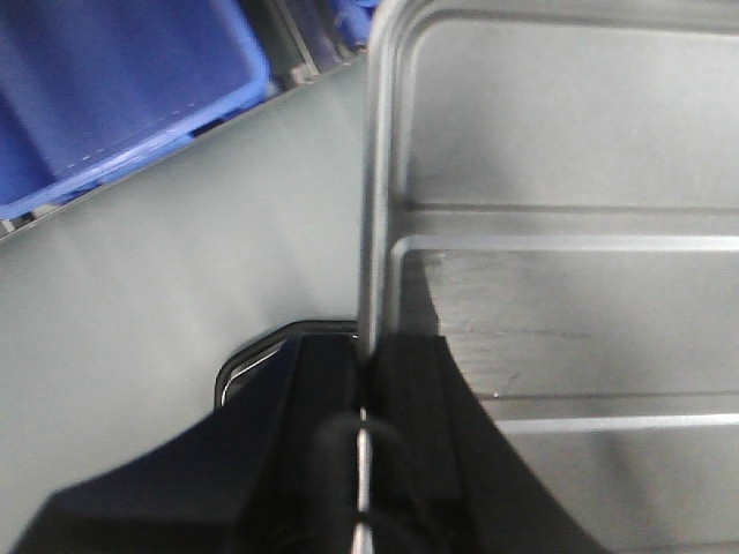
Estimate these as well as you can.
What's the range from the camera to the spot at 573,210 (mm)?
around 136 mm
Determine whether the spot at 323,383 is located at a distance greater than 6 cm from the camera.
yes
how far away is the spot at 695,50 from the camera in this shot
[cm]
around 12.4 cm
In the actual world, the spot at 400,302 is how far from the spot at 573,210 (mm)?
around 49 mm
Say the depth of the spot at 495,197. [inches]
around 5.2 in
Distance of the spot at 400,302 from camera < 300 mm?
yes
